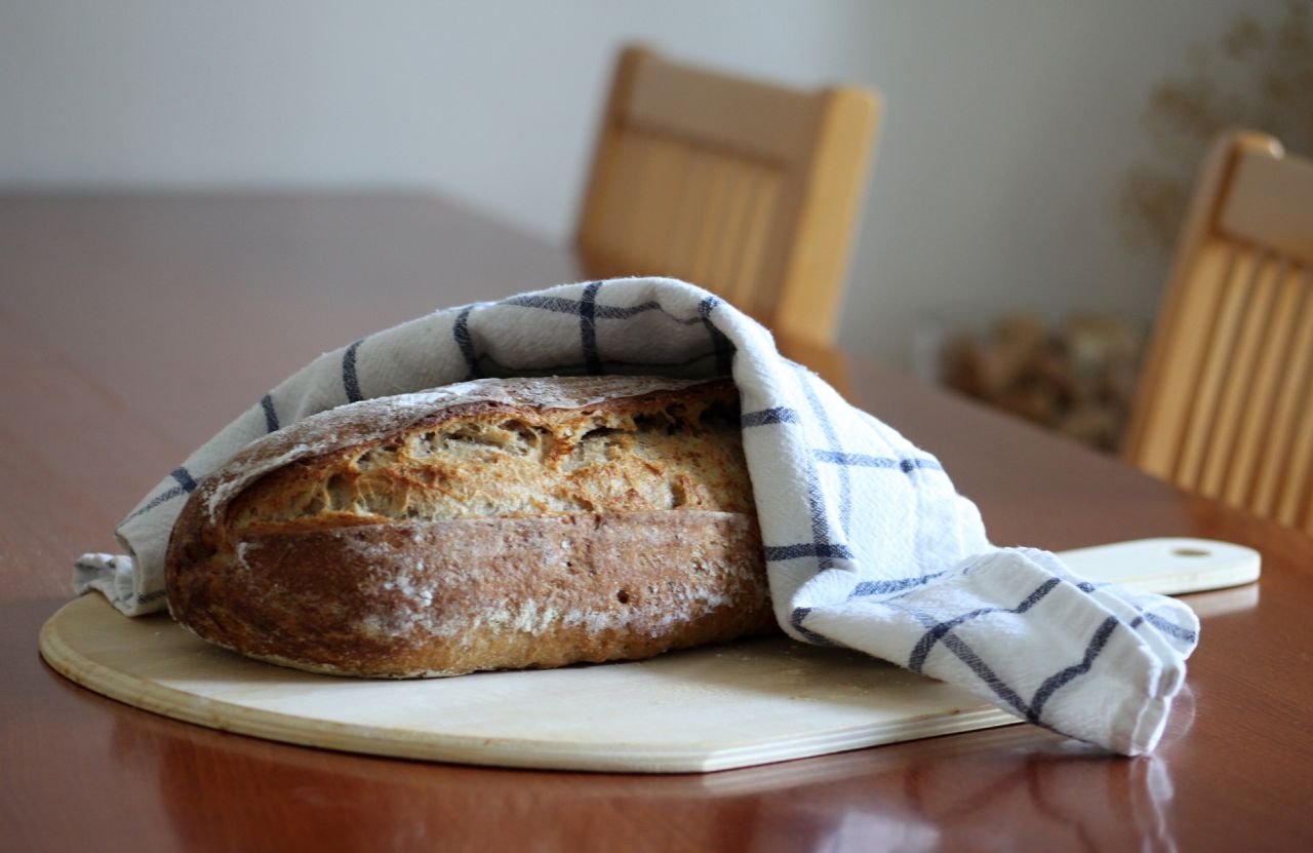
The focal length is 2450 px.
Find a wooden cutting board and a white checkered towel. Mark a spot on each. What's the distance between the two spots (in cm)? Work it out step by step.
Wooden cutting board: at (583, 704), depth ≈ 88.2 cm
White checkered towel: at (806, 483), depth ≈ 95.0 cm
Gap in the image plane ≈ 11.5 cm
Depth gap = 95.0 - 88.2 = 6.8 cm
Straight-line distance = √(gap in the image plane² + depth gap²) = √(11.5² + 6.8²) = 13.4 cm
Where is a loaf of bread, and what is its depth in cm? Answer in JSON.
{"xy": [481, 529], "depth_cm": 90.2}
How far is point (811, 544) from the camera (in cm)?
94.7
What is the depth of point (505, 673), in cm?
90.8
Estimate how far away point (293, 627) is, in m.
0.884
